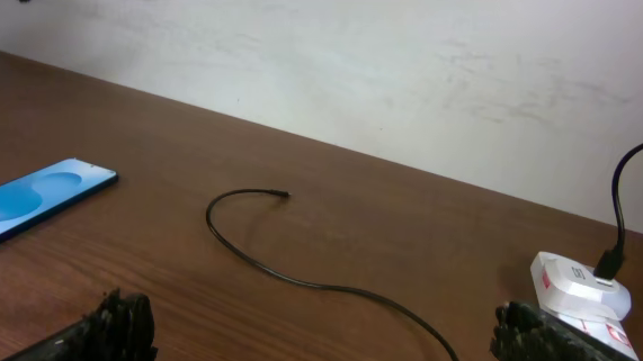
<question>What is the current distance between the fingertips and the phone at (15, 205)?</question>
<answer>16.1 inches from the fingertips.</answer>
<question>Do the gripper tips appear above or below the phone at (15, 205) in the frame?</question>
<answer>The gripper tips appear below the phone at (15, 205) in the frame.</answer>
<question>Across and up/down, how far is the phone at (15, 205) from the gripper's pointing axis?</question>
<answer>It's 12.4 inches to the left and 3.9 inches down in the gripper's frame.</answer>
